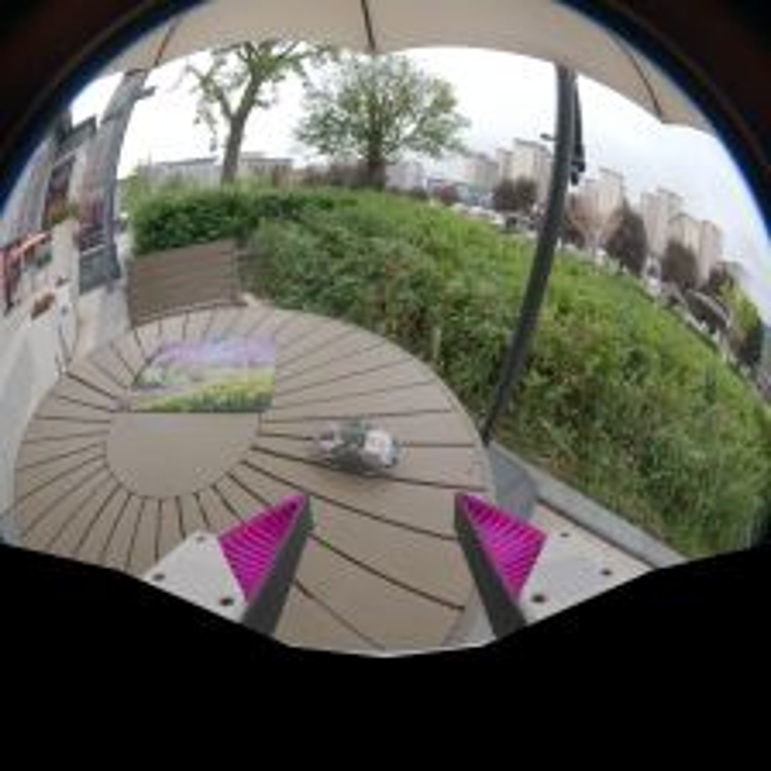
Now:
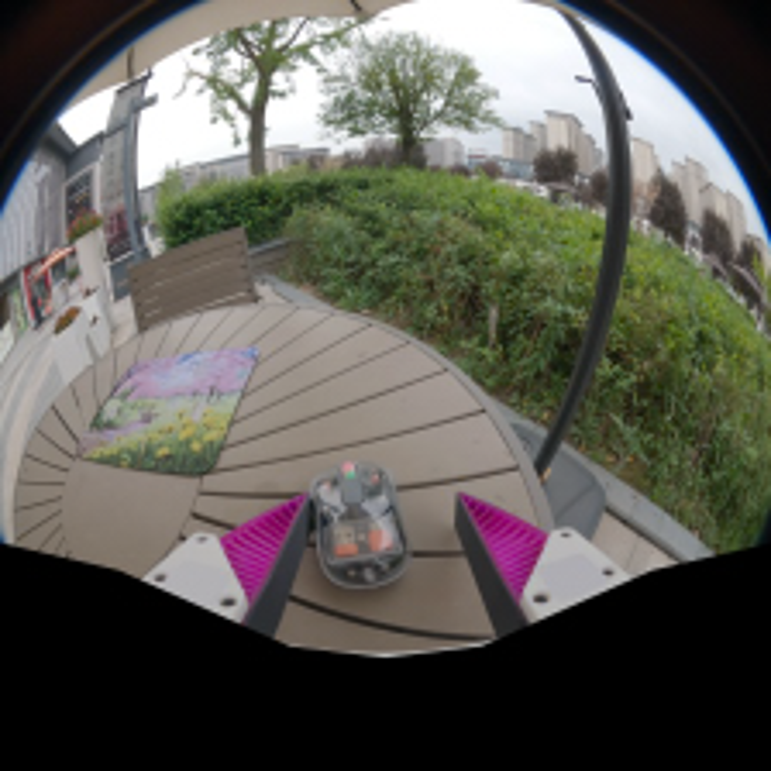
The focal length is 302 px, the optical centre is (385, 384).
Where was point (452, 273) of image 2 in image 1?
[403, 296]
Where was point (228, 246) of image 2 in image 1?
[218, 254]
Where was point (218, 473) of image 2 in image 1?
[273, 409]
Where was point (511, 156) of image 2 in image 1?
[471, 182]
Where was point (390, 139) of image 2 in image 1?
[356, 159]
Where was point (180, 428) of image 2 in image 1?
[232, 385]
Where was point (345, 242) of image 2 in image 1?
[307, 260]
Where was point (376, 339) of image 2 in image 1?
[363, 338]
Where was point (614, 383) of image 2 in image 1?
[544, 395]
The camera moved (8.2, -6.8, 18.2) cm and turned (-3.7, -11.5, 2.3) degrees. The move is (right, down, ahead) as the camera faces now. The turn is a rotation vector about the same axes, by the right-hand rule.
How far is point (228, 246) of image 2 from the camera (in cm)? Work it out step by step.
Match in image 1: (218, 254)
Lens distortion: too large to triangulate
Estimated depth ≈ 90.5 cm
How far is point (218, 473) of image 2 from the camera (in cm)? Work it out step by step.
Match in image 1: (273, 409)
Lens distortion: too large to triangulate
Estimated depth ≈ 23.9 cm
